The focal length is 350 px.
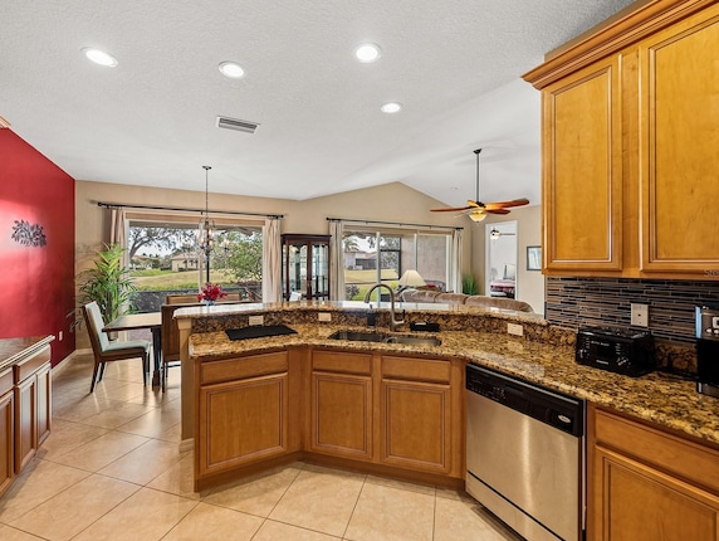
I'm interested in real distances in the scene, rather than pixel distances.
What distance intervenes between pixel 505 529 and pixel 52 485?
267 cm

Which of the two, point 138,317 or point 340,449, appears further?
point 138,317

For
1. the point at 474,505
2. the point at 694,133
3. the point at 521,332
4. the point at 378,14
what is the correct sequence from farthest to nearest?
the point at 521,332 > the point at 474,505 > the point at 378,14 > the point at 694,133

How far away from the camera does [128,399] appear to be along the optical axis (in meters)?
3.41

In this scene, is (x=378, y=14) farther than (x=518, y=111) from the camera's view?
No

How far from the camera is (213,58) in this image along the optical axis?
1.99m

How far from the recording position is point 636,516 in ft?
4.26

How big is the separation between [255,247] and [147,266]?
176 centimetres

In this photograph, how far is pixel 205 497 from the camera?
6.58 feet

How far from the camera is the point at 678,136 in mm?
1460

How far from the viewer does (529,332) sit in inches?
91.3

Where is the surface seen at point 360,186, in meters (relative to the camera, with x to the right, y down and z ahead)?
(0.00, -1.61, 6.72)

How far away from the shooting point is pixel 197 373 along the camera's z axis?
1983mm

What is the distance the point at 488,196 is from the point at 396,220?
6.25ft

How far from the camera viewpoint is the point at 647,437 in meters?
1.26

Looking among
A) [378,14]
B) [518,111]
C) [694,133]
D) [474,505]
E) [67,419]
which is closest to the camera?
[694,133]

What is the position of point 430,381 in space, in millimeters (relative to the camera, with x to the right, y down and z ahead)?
(414, 654, 2053)

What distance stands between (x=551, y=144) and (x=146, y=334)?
651cm

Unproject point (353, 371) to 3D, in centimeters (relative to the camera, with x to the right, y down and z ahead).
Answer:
(-4, 64, 219)

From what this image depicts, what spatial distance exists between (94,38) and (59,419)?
3018 mm

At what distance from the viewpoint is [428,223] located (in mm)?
8002

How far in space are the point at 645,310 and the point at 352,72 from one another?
7.00 ft
